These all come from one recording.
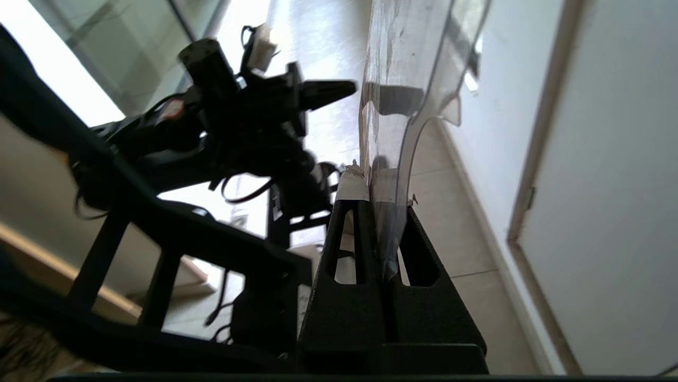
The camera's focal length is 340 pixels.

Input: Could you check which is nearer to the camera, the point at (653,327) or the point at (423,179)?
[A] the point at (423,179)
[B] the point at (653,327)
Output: [B]
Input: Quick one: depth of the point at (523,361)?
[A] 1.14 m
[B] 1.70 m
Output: [A]
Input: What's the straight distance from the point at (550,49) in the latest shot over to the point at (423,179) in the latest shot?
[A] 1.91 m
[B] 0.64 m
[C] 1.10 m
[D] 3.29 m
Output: [C]
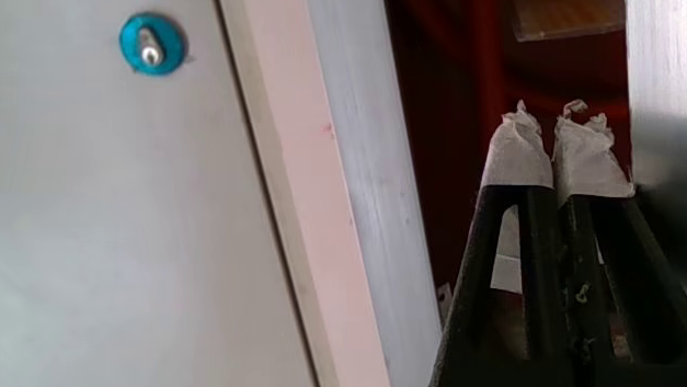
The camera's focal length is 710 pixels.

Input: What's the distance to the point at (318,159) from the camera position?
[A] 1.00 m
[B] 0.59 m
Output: [B]
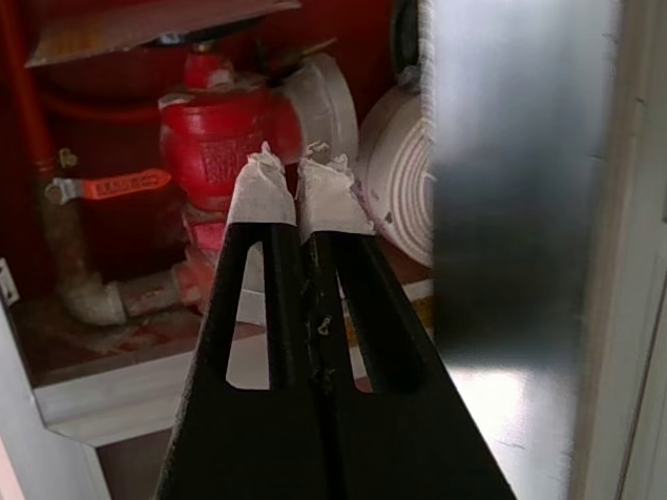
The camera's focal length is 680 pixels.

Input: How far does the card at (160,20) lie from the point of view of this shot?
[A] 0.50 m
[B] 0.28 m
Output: [A]
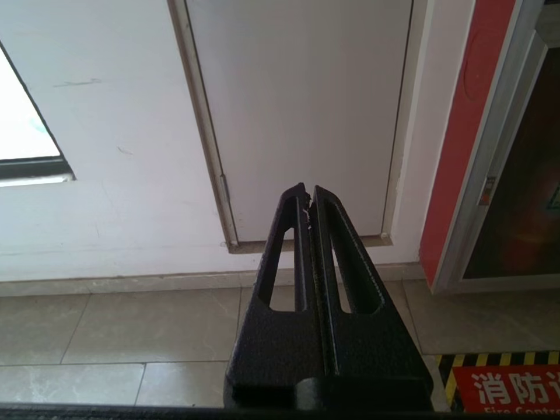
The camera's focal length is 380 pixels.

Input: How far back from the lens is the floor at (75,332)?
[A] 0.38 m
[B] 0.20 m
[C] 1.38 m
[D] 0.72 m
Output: [C]
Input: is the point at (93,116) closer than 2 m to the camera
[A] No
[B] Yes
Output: [B]
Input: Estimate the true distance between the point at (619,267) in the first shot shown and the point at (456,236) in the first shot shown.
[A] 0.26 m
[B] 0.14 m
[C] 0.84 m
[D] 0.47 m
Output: [C]
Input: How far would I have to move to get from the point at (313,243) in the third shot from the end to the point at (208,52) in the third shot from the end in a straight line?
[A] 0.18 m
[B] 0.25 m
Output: [A]
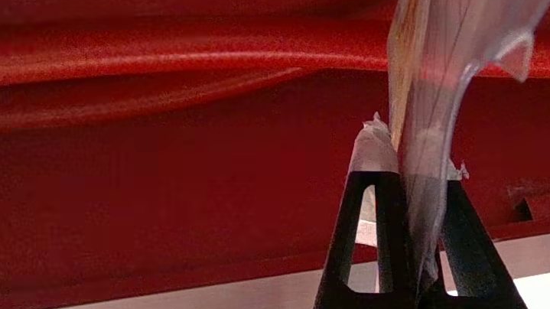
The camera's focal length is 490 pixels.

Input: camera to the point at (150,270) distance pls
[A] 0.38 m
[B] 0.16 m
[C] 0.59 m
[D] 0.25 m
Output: [D]
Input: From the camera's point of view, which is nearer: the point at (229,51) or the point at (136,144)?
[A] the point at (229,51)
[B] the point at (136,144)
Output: [A]
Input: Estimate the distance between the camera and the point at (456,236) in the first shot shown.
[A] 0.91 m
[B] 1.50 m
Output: [B]
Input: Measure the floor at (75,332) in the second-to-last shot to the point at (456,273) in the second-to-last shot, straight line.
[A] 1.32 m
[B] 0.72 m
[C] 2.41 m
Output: [A]
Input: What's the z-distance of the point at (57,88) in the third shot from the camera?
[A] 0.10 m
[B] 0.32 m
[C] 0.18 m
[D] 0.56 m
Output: [D]
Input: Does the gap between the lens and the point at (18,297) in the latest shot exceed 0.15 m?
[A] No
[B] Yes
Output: [B]
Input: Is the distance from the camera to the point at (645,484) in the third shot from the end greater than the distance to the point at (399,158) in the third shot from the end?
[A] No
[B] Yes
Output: [B]
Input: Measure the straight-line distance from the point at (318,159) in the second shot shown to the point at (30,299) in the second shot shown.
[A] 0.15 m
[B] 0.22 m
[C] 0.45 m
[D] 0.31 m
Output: [D]
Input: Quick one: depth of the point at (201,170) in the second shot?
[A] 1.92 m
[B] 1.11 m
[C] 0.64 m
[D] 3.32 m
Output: [C]
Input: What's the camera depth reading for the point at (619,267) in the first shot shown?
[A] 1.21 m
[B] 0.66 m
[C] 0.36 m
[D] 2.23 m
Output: [B]
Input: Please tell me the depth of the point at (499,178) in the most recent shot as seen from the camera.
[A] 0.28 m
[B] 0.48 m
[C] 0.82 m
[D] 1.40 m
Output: [A]
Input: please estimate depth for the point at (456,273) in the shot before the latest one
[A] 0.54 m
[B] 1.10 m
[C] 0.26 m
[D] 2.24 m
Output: [B]
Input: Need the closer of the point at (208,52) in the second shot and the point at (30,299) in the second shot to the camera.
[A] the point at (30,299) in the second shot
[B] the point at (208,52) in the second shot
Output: [B]
